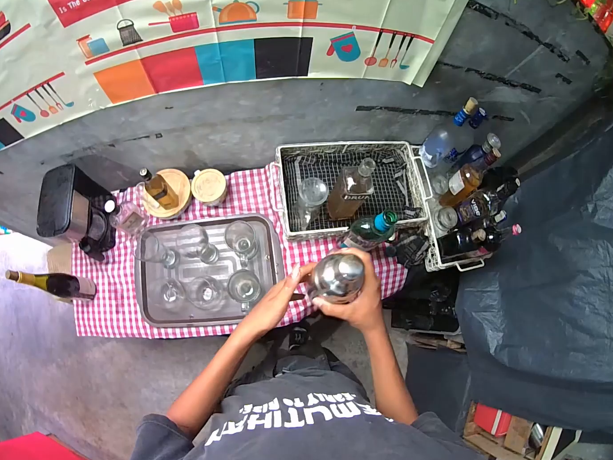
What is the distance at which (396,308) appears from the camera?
126.8cm

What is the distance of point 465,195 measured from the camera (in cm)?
75.2

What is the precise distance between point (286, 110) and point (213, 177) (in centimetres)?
28.3

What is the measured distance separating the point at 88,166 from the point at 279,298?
70.3cm

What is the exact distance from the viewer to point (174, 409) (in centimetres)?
33.0

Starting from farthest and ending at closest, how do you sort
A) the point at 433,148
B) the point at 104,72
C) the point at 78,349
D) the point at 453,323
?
the point at 78,349
the point at 453,323
the point at 433,148
the point at 104,72

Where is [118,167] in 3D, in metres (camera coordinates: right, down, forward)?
(-0.563, -0.189, 0.670)

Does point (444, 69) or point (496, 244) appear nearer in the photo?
point (444, 69)

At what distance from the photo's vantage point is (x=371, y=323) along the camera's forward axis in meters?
0.40

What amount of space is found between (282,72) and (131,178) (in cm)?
59.6

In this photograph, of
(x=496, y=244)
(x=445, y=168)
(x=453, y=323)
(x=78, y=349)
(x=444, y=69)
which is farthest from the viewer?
(x=78, y=349)

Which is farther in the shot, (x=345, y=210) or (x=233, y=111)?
(x=345, y=210)

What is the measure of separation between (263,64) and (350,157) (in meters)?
0.43

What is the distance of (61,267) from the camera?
0.93 metres

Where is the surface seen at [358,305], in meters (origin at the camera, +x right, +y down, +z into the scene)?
(0.078, 0.112, 0.394)

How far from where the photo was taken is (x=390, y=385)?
1.243 ft

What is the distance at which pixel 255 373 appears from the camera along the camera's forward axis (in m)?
0.47

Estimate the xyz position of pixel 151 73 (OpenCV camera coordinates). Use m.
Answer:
(-0.314, -0.330, 0.438)

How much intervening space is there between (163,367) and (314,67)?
152.9 centimetres

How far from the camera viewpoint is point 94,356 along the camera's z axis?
1122mm

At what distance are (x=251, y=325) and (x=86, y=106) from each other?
576 millimetres

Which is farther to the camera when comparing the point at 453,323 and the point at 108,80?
the point at 453,323

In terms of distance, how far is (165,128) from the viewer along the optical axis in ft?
1.89
